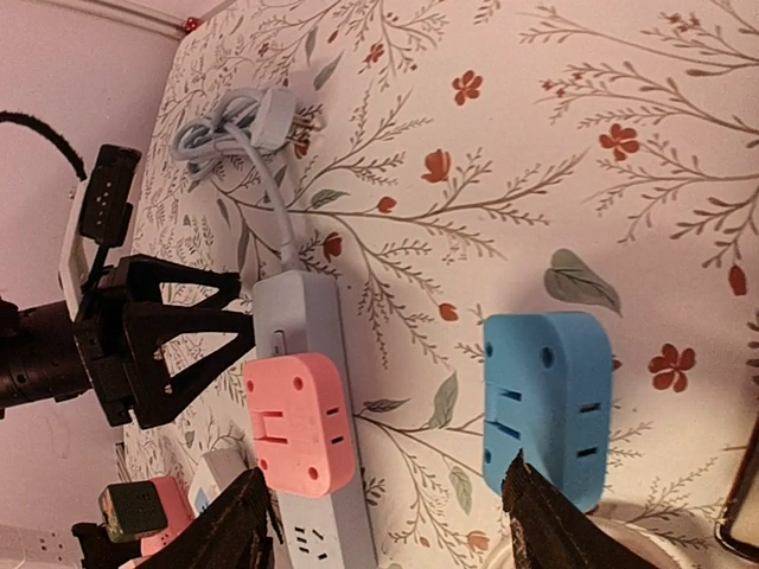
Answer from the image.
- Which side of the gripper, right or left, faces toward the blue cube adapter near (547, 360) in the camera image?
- right
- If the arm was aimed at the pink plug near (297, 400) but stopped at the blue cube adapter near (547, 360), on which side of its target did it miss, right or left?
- right
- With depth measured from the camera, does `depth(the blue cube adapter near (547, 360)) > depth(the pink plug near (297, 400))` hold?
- no
